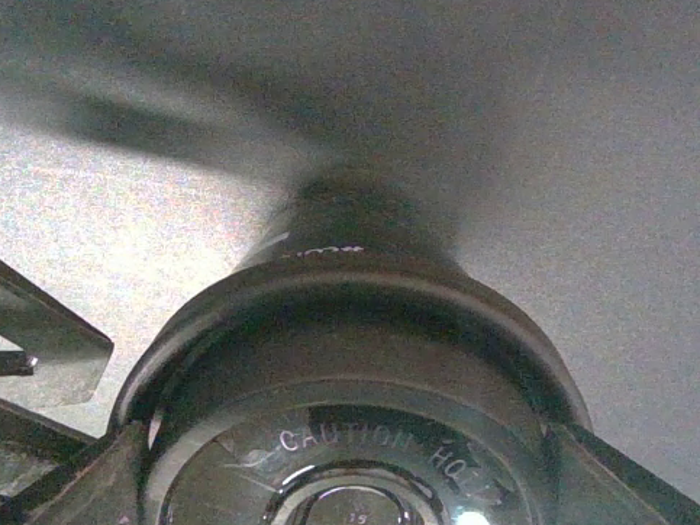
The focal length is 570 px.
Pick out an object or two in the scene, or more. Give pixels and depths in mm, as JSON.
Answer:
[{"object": "black lid", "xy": [350, 344], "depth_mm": 84}]

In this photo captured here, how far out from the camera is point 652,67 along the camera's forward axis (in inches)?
6.34

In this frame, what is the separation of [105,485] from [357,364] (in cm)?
3.8

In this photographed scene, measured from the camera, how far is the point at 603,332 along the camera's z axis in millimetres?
197

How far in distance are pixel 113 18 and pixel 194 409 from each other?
0.12 metres

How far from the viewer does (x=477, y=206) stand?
0.584ft

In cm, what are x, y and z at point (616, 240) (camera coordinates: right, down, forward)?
(8.5, -0.7, 18.3)

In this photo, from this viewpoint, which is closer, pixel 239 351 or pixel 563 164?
pixel 239 351

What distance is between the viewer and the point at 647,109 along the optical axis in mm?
166

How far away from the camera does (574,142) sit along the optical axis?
0.17m

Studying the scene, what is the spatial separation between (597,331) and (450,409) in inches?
5.32

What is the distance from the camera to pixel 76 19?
155mm

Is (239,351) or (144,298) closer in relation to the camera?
(239,351)

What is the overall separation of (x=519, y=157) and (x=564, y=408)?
0.10 metres

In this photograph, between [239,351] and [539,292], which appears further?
[539,292]

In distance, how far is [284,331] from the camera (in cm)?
8.7

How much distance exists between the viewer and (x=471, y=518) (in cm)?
9.1

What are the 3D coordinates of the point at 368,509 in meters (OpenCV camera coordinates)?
(0.003, 0.040, 0.092)
